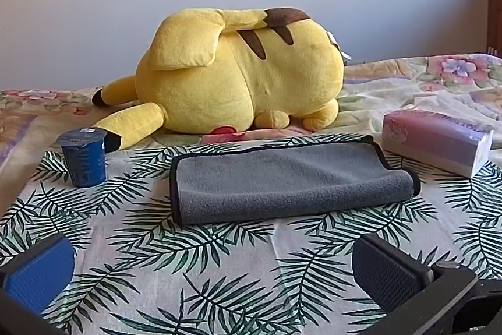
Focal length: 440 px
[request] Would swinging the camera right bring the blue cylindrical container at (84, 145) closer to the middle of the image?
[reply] no
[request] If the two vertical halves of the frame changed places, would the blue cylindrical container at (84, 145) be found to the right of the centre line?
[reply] yes
